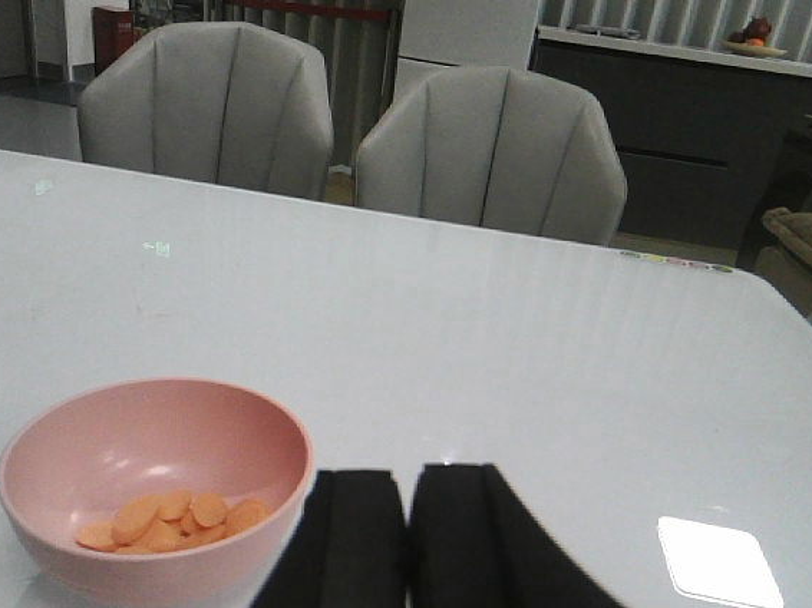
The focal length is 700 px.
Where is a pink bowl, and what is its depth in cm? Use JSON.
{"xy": [118, 443], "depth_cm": 36.9}
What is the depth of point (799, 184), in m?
1.768
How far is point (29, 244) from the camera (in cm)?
67.5
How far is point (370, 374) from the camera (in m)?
0.531
